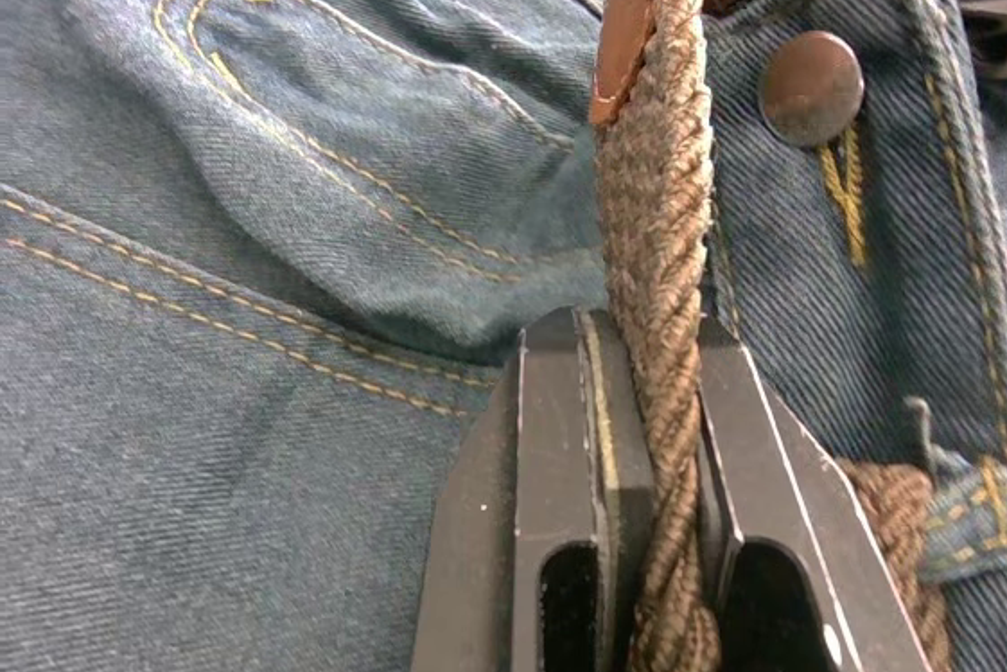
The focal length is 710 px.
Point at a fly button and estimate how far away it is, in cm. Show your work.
Pixel: (812, 87)
Endpoints: (784, 43), (839, 134)
Size in the image = √((839 - 784)² + (134 - 43)²) = 106 px
Physical size ≈ 1.6 cm
Depth = focal length · physical size / size in the image = 710 · 1.6 / 106 = 10.7 cm
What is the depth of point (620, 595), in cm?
6.1
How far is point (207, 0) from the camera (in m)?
0.154
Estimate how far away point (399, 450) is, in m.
0.122
